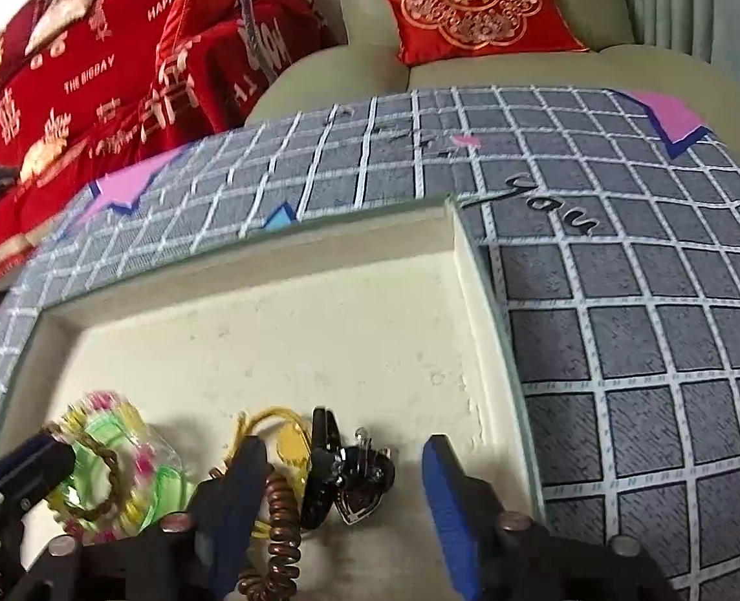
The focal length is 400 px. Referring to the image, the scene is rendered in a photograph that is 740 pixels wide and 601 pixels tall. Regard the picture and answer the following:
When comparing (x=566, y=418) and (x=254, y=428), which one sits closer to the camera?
(x=566, y=418)

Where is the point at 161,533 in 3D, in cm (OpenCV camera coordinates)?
(-4.4, 4.8, 6.4)

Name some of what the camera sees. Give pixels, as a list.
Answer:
- bead bracelet (107, 416)
- tray (475, 305)
- brown spiral hair tie (282, 546)

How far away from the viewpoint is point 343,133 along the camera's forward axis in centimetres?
31.3

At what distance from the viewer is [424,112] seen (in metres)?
0.314

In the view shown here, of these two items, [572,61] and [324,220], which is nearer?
[324,220]

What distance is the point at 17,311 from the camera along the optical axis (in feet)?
0.953

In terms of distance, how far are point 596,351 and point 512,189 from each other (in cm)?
11.7

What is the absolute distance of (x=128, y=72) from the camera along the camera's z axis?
1101mm

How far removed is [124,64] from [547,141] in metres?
1.531

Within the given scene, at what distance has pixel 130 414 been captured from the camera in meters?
0.145

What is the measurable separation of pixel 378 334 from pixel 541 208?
0.123 metres

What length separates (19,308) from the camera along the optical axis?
0.958 feet

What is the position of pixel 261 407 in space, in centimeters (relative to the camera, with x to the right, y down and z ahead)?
(-4.8, 4.7, 16.6)

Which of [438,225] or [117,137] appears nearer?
[438,225]

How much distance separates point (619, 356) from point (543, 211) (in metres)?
0.098

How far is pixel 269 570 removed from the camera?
105 mm

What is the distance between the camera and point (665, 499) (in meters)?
0.106
